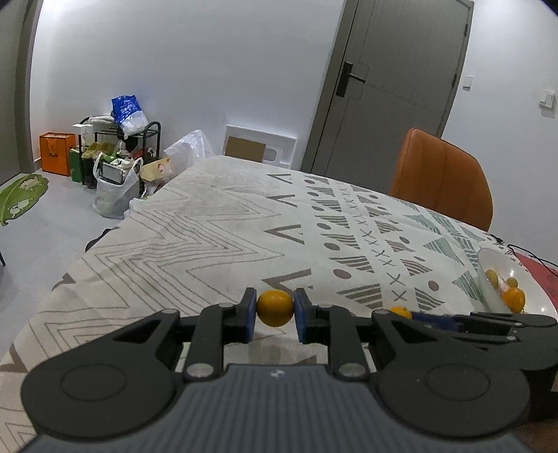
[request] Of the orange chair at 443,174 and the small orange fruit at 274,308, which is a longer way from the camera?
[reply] orange chair
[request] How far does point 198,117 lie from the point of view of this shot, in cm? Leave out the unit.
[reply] 150.0
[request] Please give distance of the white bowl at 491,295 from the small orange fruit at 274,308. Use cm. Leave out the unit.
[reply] 27.1
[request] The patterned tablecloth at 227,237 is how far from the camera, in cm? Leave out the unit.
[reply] 25.2
